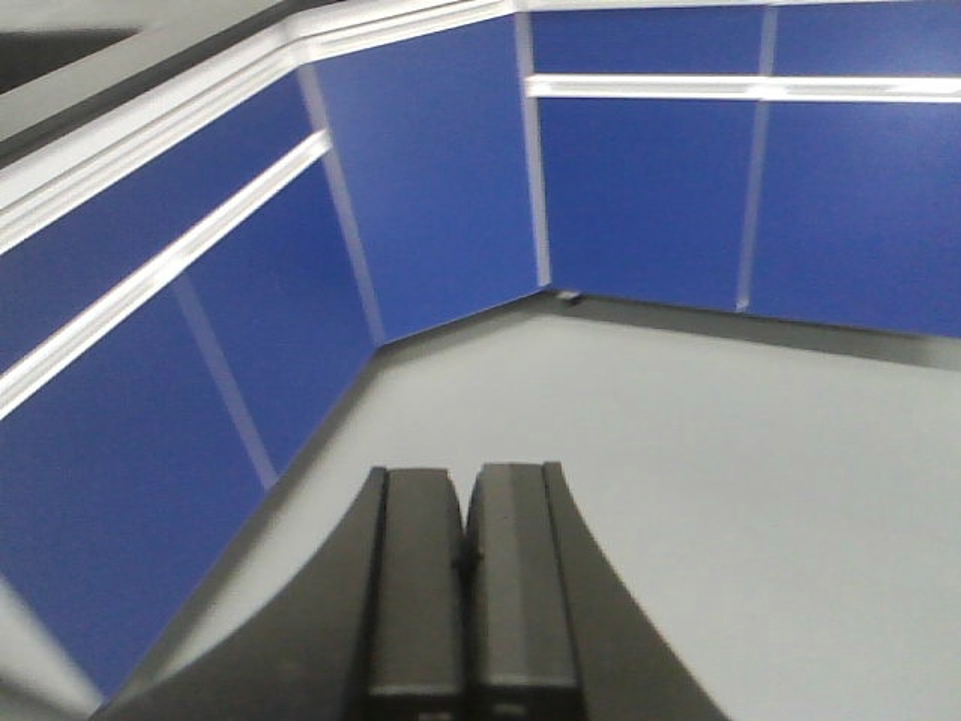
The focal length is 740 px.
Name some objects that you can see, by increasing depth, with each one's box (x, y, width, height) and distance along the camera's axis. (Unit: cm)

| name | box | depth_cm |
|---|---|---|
| blue kitchen cabinet | [0, 75, 311, 296] | 81.0 |
| blue kitchen cabinet | [0, 291, 264, 403] | 92.2 |
| blue kitchen cabinet | [775, 0, 186, 77] | 106.9 |
| blue kitchen cabinet | [188, 162, 186, 310] | 116.1 |
| blue kitchen cabinet | [532, 6, 232, 69] | 116.3 |
| blue kitchen cabinet | [749, 104, 212, 231] | 124.0 |
| blue kitchen cabinet | [317, 18, 221, 321] | 129.2 |
| blue kitchen cabinet | [541, 99, 213, 210] | 136.2 |

